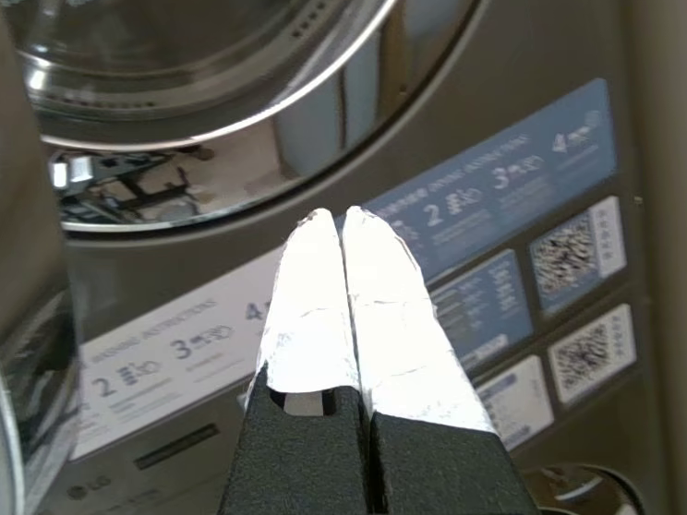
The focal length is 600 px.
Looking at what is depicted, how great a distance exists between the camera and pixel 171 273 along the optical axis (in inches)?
18.00

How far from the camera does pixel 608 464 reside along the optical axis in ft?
2.646

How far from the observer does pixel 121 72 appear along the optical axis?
0.397 metres

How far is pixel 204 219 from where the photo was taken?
17.75 inches

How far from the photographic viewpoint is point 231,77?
425 mm

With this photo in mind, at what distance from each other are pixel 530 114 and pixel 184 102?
29.6 centimetres

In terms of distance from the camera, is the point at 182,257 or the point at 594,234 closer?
the point at 182,257

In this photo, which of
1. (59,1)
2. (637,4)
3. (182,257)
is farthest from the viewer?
(637,4)

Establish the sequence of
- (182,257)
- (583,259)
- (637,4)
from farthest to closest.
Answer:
(583,259) → (637,4) → (182,257)

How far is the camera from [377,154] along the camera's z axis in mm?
488

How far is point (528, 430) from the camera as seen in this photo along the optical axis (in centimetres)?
69.6

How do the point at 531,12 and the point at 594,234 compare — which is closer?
the point at 531,12

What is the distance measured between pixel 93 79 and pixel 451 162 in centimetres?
29.0

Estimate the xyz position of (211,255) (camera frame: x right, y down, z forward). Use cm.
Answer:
(-10.3, -0.2, 46.4)

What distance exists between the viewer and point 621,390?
756 millimetres

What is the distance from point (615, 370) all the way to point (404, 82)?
0.459 metres

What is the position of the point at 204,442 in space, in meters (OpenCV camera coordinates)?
(-0.124, 0.164, 0.530)

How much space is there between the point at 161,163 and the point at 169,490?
0.304m

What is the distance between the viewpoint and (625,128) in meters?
0.591

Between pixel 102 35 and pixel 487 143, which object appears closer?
pixel 102 35

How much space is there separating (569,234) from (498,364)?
0.481 ft

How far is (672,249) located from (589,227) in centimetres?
13.8

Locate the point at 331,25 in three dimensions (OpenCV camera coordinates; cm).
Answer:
(-1.0, -16.8, 43.7)
